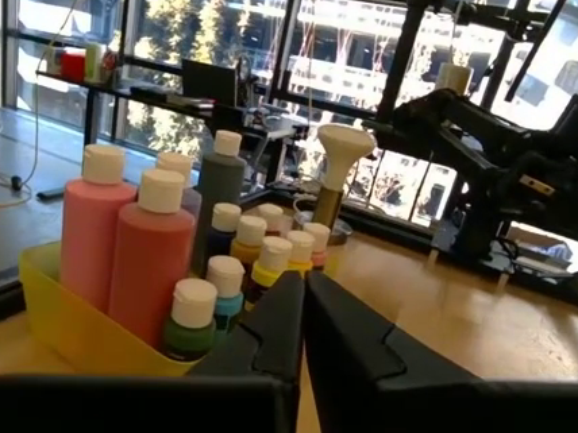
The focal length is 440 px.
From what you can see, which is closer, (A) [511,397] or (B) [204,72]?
(A) [511,397]

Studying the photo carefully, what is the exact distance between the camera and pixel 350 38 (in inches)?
123.95

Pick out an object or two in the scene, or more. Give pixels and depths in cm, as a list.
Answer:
- grey bottle (219, 197): 47.5 cm
- yellow tray (80, 320): 30.0 cm

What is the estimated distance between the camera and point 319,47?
3.23 m

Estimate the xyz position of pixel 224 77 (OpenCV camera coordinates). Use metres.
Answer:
(-0.334, -0.719, 2.235)

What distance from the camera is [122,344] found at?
0.28 meters

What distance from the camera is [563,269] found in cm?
74.6

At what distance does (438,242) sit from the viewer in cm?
74.7

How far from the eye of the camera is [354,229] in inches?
30.87

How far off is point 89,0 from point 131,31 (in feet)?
1.68

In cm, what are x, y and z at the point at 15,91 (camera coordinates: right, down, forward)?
(-273.4, -125.6, 415.3)

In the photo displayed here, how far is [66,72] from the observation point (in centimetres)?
231.3

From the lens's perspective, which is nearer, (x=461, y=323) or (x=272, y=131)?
(x=461, y=323)

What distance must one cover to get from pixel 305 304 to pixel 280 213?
0.38 metres

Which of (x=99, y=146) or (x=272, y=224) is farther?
(x=272, y=224)

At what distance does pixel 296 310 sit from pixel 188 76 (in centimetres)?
243.2

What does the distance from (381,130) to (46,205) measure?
2.13 meters

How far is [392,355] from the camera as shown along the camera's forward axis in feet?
0.22
